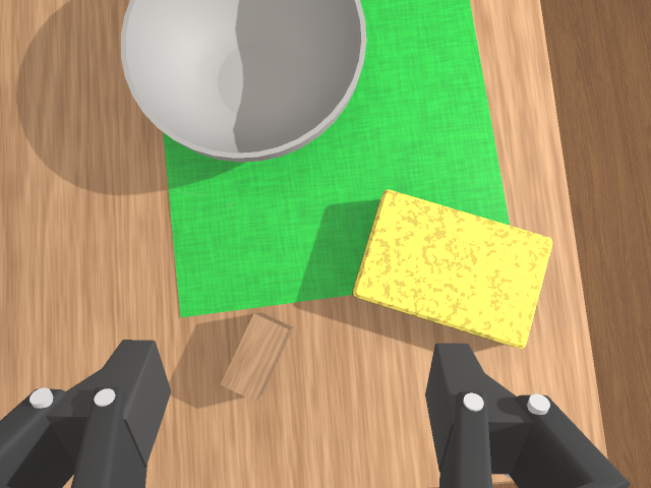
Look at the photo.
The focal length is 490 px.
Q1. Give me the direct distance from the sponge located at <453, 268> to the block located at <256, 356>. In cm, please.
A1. distance from the sponge located at <453, 268> to the block located at <256, 356> is roughly 12.9 cm

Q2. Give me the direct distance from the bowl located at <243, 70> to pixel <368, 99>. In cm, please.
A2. distance from the bowl located at <243, 70> to pixel <368, 99> is roughly 8.9 cm

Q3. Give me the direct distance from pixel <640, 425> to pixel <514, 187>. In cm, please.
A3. distance from pixel <640, 425> to pixel <514, 187> is roughly 119.2 cm

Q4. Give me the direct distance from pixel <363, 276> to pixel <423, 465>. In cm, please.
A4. distance from pixel <363, 276> to pixel <423, 465> is roughly 12.8 cm

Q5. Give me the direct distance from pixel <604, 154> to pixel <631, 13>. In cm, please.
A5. distance from pixel <604, 154> to pixel <631, 13> is roughly 40.4 cm

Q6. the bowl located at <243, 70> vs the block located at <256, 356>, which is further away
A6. Of the pair the bowl located at <243, 70> and the block located at <256, 356>, the one farther out is the bowl.

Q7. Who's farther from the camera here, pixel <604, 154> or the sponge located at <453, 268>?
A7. Of pixel <604, 154> and the sponge located at <453, 268>, the one farther from the camera is pixel <604, 154>.

